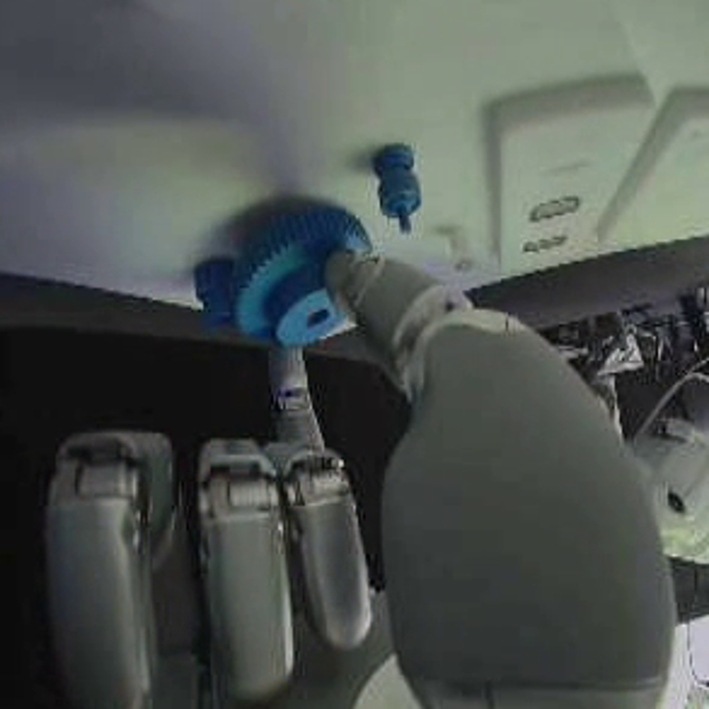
Query: In this picture, how far from the camera is pixel (313, 214)? Roughly is fine. Tell me briefly.
Result: It's about 115 millimetres away.
Query: What's the distance to pixel (565, 119) from the camera position? Roughly is fine. Tell me briefly.
Result: About 76 millimetres from the camera.
Query: How far back from the lens is the gear seen at (289, 279)? Roughly is fine. Tell me briefly.
Result: I'd estimate 122 millimetres.
Query: Which sits closer to the camera, pixel (173, 250) or pixel (477, 93), in this frame? Tell me briefly.
Result: I'd say pixel (477, 93).
Query: How far does pixel (439, 136) lie from the point of view of this shot? Roughly is fine. Tell me briefly.
Result: 92 millimetres.
Query: Find the distance between pixel (439, 136) and the gear seen at (289, 279). Roughly is fine. Tell me briefly.
Result: About 66 millimetres.
